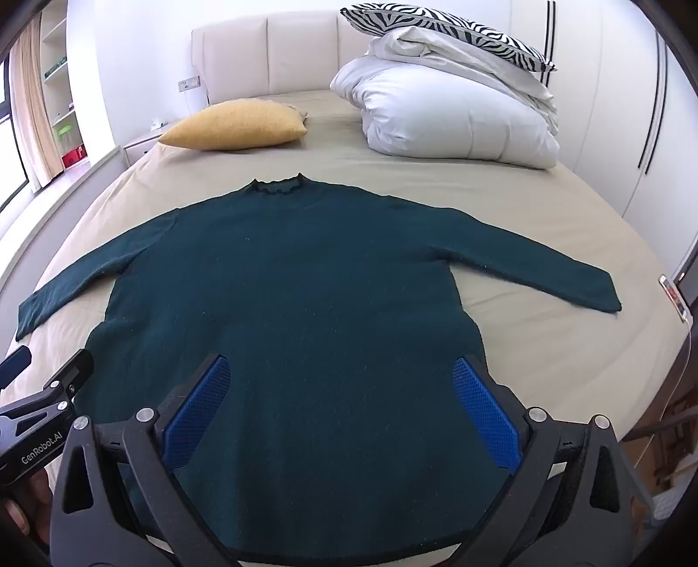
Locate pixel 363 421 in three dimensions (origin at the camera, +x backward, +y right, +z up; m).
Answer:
(-0.239, 0.021, -0.140)

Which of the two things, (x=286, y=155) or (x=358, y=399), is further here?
(x=286, y=155)

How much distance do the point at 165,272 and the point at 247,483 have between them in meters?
0.319

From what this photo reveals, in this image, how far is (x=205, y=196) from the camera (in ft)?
1.643

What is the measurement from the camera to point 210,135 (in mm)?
647

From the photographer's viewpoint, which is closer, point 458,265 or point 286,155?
point 458,265

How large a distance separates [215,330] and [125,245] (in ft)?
0.989

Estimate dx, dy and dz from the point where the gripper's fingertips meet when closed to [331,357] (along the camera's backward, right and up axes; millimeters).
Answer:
(-159, -13, -49)

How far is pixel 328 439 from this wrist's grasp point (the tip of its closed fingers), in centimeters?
15.4

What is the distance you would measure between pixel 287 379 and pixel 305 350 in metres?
0.041

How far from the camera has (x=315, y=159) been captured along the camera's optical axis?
0.637m

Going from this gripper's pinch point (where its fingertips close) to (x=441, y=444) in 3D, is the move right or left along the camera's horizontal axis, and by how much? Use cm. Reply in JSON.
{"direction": "right", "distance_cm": 9.7}

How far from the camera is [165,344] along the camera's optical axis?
0.280m

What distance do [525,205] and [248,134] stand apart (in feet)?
2.592

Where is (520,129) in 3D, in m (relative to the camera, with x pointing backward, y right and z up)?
(-0.599, 0.563, 0.479)

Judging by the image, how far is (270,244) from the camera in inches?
15.88

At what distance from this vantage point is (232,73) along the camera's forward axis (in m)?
1.399

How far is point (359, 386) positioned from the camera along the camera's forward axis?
0.265m

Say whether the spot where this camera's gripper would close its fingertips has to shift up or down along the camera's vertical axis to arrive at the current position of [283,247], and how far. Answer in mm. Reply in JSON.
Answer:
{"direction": "up", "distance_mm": 88}

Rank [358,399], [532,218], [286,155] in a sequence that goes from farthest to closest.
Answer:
[286,155] > [532,218] > [358,399]

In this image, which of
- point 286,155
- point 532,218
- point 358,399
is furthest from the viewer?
point 286,155

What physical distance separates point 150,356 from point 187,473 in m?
0.152

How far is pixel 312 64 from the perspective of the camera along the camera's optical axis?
138.6 centimetres

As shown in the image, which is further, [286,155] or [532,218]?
[286,155]

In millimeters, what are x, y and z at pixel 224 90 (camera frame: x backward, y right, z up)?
(-1475, -880, 1432)

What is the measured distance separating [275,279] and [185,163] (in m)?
0.620

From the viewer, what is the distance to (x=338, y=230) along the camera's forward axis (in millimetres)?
431
